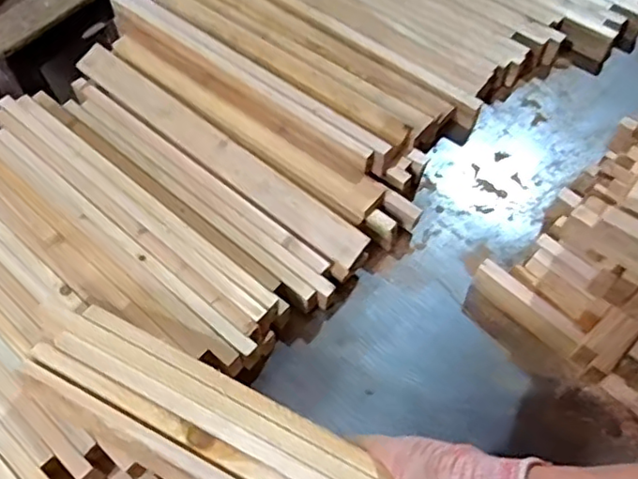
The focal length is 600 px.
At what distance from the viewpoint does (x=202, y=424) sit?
55.4cm

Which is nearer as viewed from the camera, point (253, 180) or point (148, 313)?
point (148, 313)

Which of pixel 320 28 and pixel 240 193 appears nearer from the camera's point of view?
pixel 240 193

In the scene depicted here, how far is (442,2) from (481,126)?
0.221 meters

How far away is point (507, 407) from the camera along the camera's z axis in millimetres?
727

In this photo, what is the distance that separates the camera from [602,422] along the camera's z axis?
0.709 meters

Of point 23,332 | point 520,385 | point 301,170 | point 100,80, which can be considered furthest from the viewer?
point 100,80

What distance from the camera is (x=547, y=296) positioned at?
28.99 inches

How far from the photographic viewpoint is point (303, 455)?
53.6cm

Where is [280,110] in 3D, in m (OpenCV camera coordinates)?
(-0.054, -0.178, 0.830)

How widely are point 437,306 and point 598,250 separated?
9.09 inches

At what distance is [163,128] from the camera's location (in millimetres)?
859

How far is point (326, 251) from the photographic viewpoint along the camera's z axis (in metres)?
0.762

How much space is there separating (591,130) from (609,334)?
0.389 m

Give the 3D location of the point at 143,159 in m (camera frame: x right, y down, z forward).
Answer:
(-0.248, -0.113, 0.837)

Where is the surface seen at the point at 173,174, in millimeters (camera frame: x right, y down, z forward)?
(-202, -90, 825)

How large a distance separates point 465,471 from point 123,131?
651mm

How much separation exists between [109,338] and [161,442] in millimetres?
132

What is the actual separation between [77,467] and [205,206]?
1.168 ft

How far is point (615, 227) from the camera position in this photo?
0.564m

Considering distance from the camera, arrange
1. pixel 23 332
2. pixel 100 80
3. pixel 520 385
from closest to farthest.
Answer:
pixel 23 332
pixel 520 385
pixel 100 80

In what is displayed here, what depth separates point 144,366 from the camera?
1.937ft
